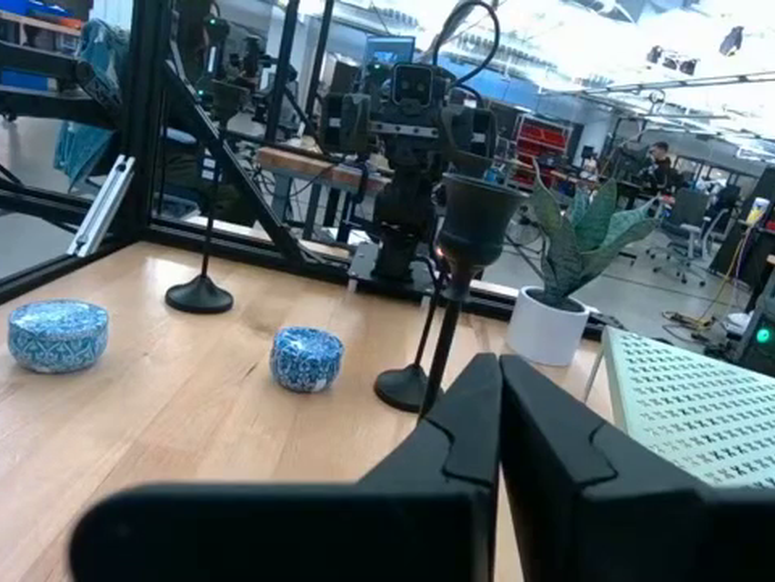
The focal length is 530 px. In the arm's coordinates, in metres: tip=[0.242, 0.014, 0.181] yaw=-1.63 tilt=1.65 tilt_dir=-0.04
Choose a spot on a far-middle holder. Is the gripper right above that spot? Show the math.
Far-middle holder: pixel (402, 388)
Spot straight below the gripper: below the picture
Error right in the picture ≈ -0.015 m
Error up in the picture ≈ 0.352 m
Picture right, in the arm's axes = (cos(yaw), sin(yaw)) = (cos(-1.63), sin(-1.63)) = (-0.059, -0.998)
Picture up, in the arm's axes = (-sin(yaw), cos(yaw)) = (0.998, -0.059)
Move = error right * picture right + error up * picture up = -0.015 * (-0.059, -0.998) + 0.352 * (0.998, -0.059) = (0.352, -0.006) m
Goal = tip + move = (0.242, 0.014) + (0.352, -0.006) = (0.594, 0.008) m
Length of the move = sqrt(0.352^2 + (-0.006)^2) = 0.352 m
Lined up (within 0.02 m)? 0.352 >= 0.02, so no
